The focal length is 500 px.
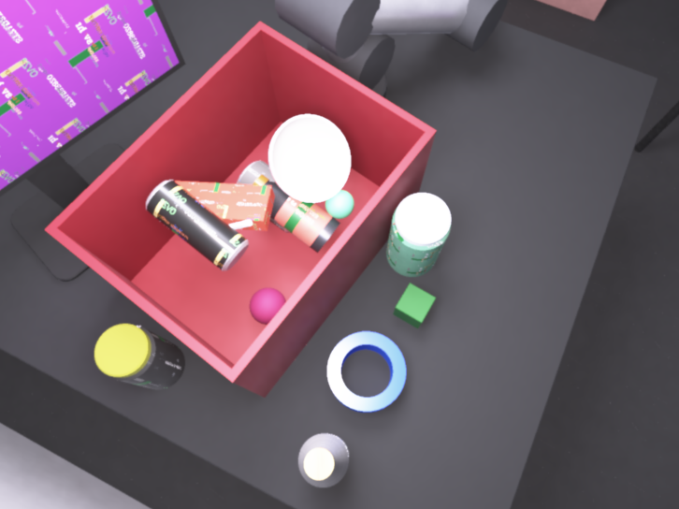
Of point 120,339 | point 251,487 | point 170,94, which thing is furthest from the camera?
point 251,487

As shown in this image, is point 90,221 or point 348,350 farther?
point 348,350

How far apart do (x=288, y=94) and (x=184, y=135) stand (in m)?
0.193

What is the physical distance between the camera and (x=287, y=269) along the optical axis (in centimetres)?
82.0

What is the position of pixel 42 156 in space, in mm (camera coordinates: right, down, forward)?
(-414, -136, 714)

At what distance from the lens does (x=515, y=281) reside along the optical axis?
2.653 feet

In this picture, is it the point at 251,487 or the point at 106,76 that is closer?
the point at 106,76

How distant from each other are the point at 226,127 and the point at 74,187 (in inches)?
10.36

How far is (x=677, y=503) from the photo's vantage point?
4.160 feet

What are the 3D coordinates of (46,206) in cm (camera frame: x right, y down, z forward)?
(-49.3, -8.1, 86.0)

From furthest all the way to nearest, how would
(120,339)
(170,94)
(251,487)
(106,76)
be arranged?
(251,487), (170,94), (106,76), (120,339)

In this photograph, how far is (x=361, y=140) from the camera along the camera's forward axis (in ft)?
2.563

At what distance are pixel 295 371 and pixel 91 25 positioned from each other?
535 mm

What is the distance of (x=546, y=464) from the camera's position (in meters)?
1.308

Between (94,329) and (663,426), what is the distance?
1419 millimetres

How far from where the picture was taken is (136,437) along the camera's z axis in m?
1.355

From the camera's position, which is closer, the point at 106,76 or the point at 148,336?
the point at 148,336

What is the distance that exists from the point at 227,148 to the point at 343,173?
0.714 feet

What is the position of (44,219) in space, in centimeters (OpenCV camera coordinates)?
(-49.2, -5.8, 85.2)

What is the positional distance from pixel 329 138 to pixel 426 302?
0.923 ft

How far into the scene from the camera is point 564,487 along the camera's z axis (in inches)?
50.71

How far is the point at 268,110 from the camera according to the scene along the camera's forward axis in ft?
2.831

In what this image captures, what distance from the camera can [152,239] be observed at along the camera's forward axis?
801 millimetres
